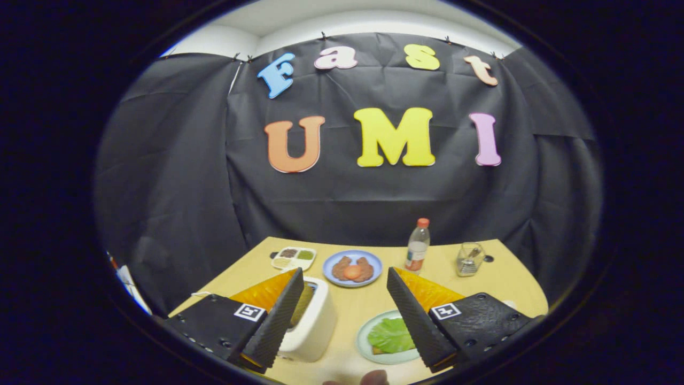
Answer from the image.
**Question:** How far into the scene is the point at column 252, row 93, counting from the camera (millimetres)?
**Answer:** 724 mm or so.

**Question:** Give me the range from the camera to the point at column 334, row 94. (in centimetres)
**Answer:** It's 71.0 cm away.

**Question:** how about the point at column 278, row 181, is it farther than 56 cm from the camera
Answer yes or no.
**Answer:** Yes

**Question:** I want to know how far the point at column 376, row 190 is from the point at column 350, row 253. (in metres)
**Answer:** It's about 0.340 m.

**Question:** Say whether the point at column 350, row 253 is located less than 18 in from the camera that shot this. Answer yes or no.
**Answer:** No

